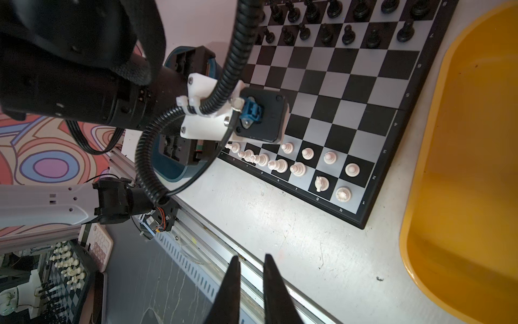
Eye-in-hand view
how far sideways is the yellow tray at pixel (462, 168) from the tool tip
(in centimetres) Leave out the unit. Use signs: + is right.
+23.0
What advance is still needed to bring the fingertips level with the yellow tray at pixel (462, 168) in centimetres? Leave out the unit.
10.6
